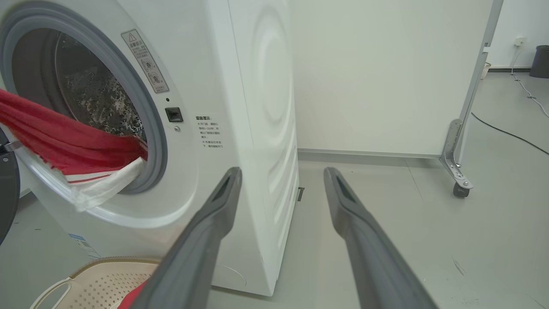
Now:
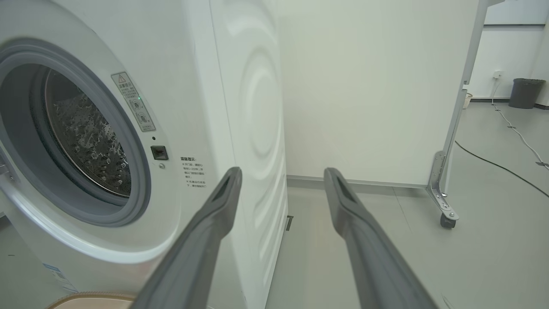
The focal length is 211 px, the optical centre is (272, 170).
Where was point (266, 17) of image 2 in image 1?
out of view
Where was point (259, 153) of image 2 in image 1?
[272, 119]
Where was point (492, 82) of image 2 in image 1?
[512, 50]
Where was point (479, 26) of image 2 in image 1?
out of view
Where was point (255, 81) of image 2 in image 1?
[266, 41]
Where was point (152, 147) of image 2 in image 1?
[167, 109]
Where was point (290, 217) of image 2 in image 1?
[301, 188]
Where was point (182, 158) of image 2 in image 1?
[197, 117]
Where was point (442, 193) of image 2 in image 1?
[456, 163]
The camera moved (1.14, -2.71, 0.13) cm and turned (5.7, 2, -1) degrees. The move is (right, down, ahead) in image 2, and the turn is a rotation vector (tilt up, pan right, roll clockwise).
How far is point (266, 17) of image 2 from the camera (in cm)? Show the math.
Match in image 1: out of view, so can't triangulate
Estimated depth: about 46.5 cm
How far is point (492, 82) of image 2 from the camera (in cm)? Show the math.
Match in image 1: (512, 50)
Lens distortion: too large to triangulate
Estimated depth: about 237.5 cm
